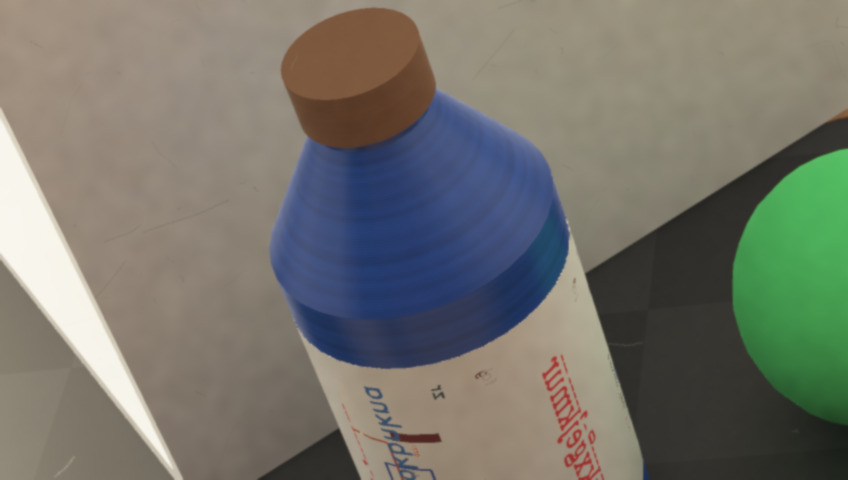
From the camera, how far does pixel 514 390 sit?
0.558 metres

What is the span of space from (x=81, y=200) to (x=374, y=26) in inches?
3.88

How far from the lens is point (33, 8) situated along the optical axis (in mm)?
569

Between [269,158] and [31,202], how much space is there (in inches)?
6.72

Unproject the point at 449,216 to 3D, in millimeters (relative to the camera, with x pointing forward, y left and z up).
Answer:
(537, -5, 5)

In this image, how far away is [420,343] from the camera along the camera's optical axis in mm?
544

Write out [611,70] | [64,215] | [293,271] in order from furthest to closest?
[611,70] > [64,215] > [293,271]

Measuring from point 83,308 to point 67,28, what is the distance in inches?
6.54

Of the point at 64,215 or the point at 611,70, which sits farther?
the point at 611,70

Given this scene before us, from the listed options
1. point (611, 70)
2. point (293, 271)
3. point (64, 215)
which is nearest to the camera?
point (293, 271)

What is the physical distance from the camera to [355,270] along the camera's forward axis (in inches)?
21.27

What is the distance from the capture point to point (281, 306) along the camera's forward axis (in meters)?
0.644

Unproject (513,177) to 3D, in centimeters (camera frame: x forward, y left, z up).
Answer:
(54.8, -1.9, 1.3)

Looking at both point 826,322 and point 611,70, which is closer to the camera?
point 826,322

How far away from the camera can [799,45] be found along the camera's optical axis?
2.269 feet

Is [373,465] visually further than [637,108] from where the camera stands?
No

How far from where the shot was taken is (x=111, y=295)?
0.616m

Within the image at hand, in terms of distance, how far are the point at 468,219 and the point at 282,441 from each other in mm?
146

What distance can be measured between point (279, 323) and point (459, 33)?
0.281ft

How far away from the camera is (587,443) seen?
580 millimetres

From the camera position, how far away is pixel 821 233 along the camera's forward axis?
58.4 centimetres

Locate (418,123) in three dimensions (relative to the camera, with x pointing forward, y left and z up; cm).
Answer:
(53.6, 0.1, 2.4)
